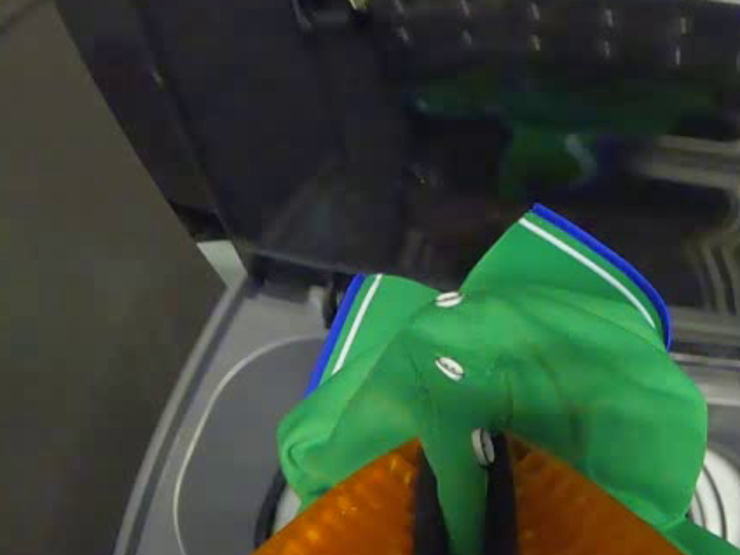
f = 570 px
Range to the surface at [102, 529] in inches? 10.6 inches
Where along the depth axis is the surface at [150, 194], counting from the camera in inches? 12.2 inches
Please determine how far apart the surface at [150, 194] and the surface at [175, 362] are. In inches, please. 4.6 inches
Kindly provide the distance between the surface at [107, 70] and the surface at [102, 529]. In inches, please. 31.7 inches
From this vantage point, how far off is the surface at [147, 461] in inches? 12.1 inches
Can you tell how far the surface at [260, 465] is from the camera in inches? 13.3 inches
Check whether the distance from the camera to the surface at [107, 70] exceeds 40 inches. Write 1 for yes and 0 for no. 0
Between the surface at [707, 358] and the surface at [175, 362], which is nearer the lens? the surface at [707, 358]
